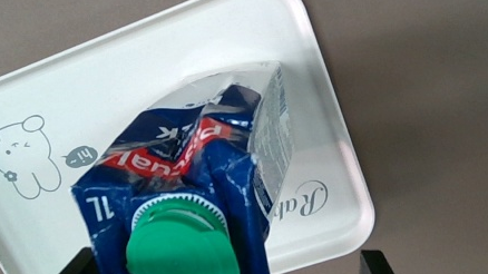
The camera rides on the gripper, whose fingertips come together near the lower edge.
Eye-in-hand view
Which way is the green cap from the fingertips, left or right, and how far? Give it in m.
0.015 meters left
Vertical misalignment, gripper frame, to the green cap: how much and which way? Give it in m.
0.020 meters up
What's the z-distance of the green cap from the camera? Give it in m.
approx. 0.127 meters
